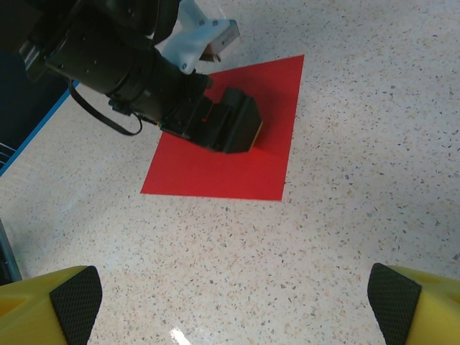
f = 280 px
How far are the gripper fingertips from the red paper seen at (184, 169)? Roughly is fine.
0.27 m
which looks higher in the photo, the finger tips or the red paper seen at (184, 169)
the red paper seen at (184, 169)
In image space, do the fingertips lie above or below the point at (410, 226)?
below
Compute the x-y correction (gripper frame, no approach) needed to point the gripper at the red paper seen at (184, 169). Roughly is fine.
0.06 m left / 0.08 m down
